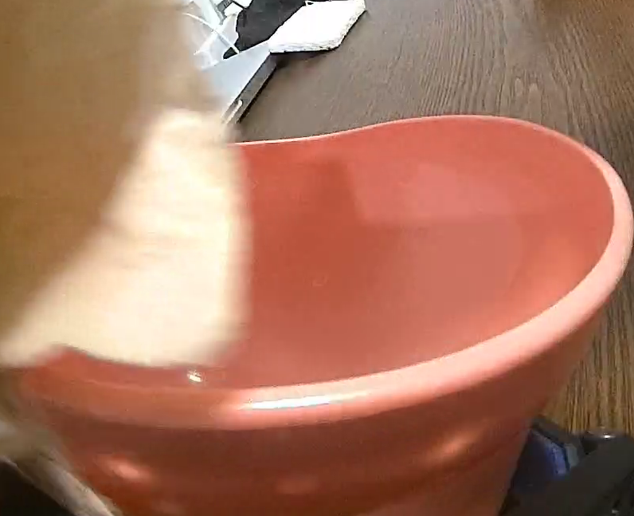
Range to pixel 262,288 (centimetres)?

Roughly 16.1 cm

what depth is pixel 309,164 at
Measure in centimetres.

Roughly 16.8 cm

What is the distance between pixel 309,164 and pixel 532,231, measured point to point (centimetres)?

Roughly 6.8 cm

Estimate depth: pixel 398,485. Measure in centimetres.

Roughly 7.1 cm

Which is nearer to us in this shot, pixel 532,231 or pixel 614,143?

Pixel 532,231

